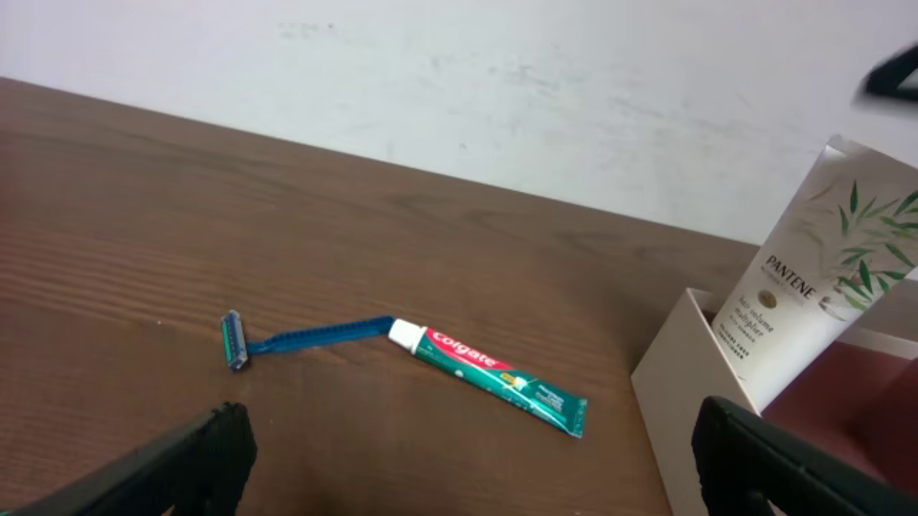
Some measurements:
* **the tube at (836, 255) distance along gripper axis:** 14.0 cm
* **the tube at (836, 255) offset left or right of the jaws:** right by 18.9 cm
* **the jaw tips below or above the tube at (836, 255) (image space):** below
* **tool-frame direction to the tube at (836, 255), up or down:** down
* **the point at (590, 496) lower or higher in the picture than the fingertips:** lower
